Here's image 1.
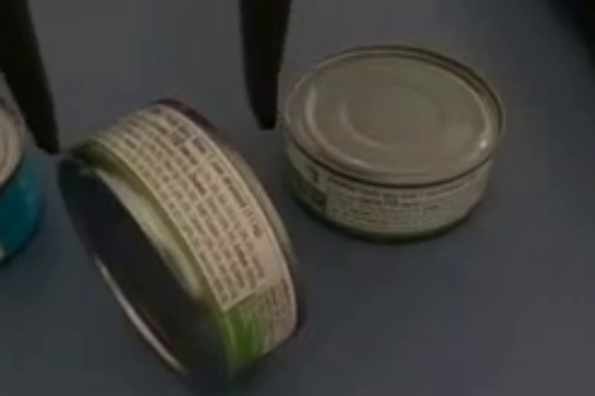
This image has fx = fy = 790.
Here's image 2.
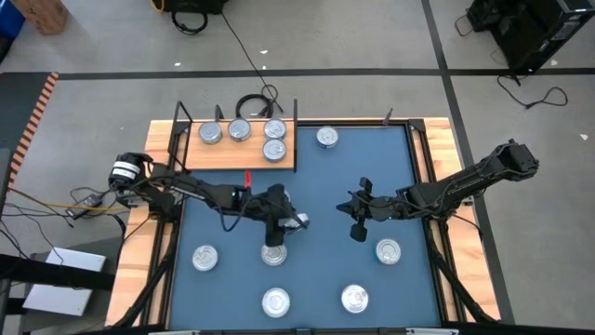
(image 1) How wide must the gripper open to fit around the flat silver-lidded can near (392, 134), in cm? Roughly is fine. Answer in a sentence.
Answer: Measured across, the flat silver-lidded can near (392, 134) comes to 8 cm.
